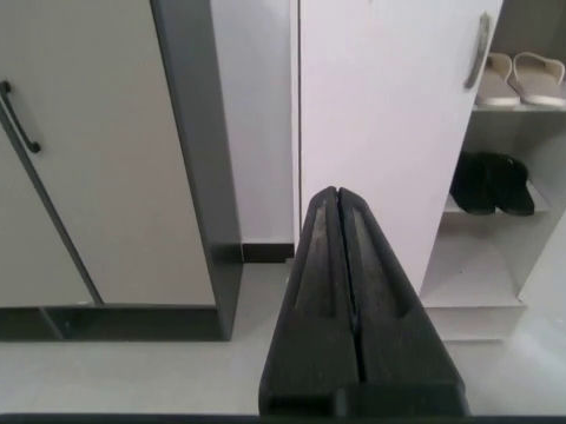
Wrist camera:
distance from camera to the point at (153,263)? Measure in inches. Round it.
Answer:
Approximately 34 inches
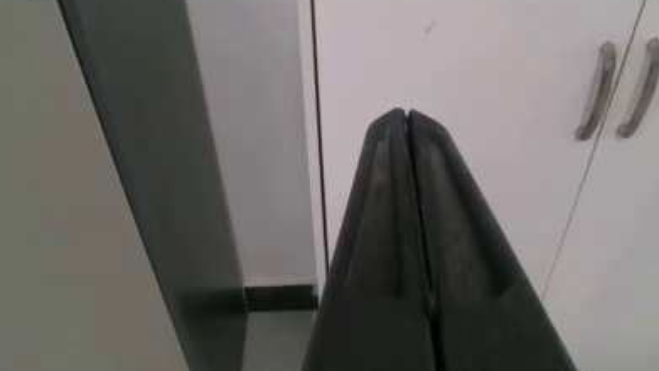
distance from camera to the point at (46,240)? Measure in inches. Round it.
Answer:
Approximately 25 inches
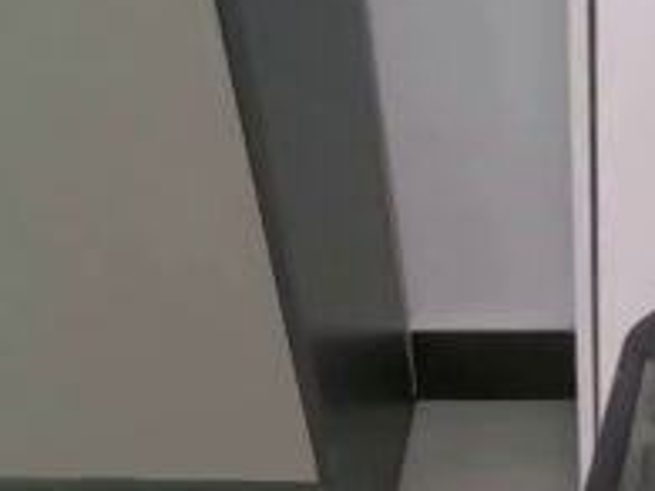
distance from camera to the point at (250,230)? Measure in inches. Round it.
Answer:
Approximately 29 inches
